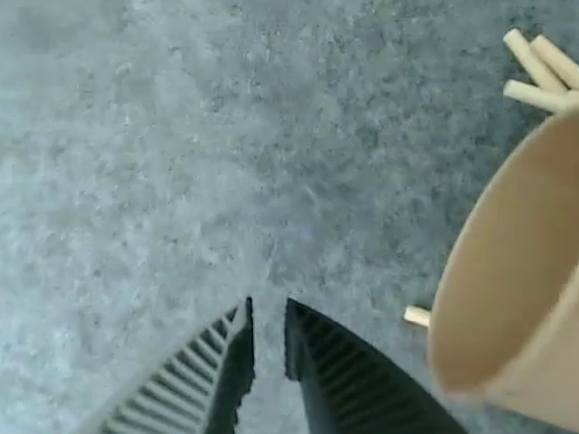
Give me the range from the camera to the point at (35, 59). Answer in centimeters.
17.7cm.
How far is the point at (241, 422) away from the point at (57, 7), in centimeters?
14.9cm.
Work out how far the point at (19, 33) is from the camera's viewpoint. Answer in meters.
0.177m.
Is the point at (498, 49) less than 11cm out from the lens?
Nope.
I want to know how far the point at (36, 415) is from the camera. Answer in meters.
0.182m.
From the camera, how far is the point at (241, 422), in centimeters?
17.3cm.
